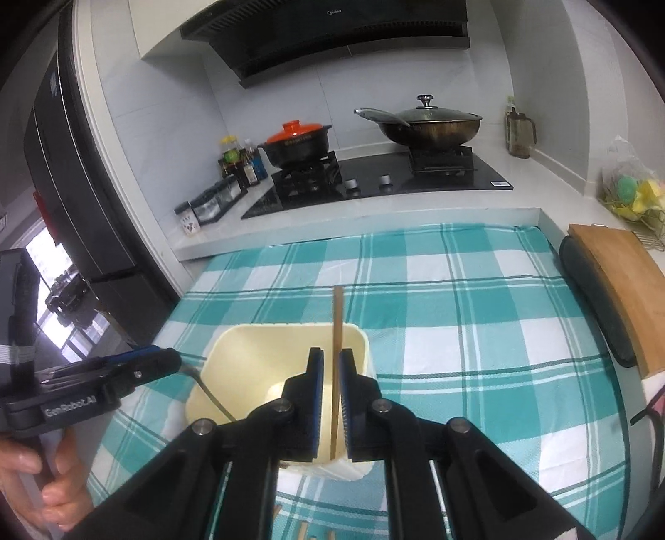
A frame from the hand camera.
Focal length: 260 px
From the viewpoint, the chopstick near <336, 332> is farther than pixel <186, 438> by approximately 7.7 cm.
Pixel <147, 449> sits 26.9 cm from the camera.
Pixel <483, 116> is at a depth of 68.2 cm.
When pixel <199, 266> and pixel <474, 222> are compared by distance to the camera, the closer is pixel <474, 222>.
